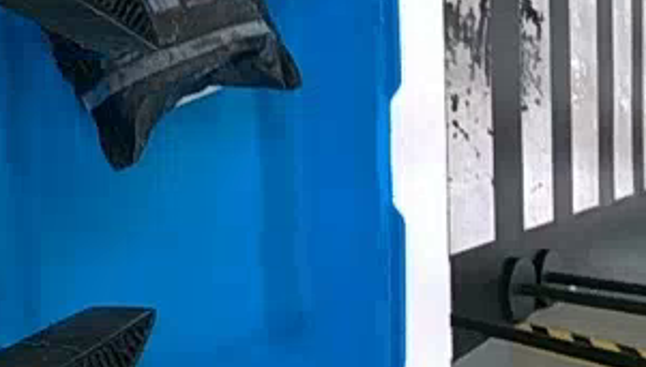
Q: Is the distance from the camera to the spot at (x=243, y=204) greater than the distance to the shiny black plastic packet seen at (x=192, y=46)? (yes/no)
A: Yes
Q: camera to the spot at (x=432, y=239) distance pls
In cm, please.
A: Roughly 46.4 centimetres from the viewpoint.
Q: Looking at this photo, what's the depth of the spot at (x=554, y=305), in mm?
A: Roughly 2556 millimetres.
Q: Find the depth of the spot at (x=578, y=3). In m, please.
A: Looks like 2.942 metres.
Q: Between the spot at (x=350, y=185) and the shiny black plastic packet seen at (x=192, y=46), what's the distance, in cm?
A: It's about 14.1 centimetres.
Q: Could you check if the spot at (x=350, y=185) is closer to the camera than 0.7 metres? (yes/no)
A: Yes
